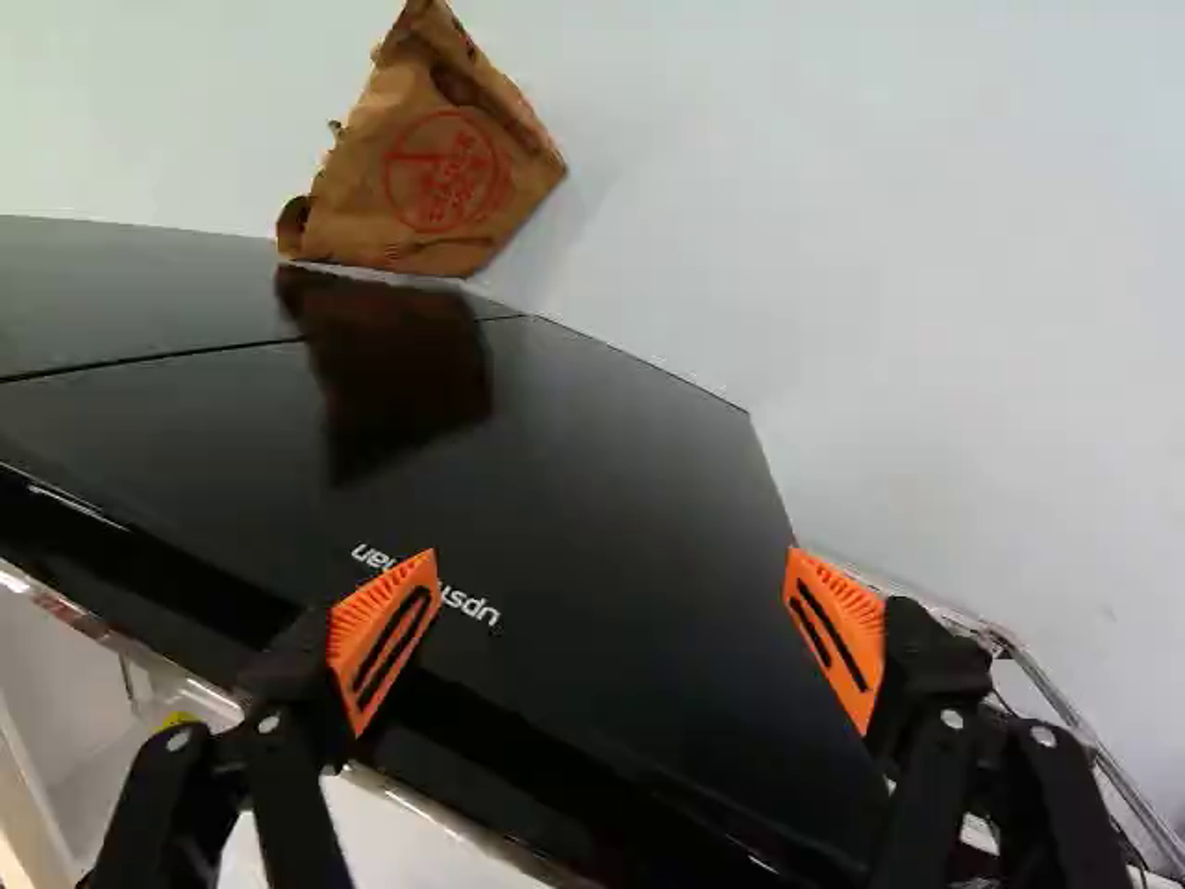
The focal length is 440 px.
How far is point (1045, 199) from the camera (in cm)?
68.4
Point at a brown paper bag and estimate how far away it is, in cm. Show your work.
Position in the image: (437, 158)
Endpoints: (345, 117), (524, 222)
Size in pixels = √((524 − 345)² + (222 − 117)²) = 208 px
Actual size ≈ 31.9 cm
Distance from the camera = focal length × actual size ÷ size in pixels = 440 × 31.9 ÷ 208 = 67.5 cm
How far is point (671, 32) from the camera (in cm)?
70.1
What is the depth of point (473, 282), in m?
0.904
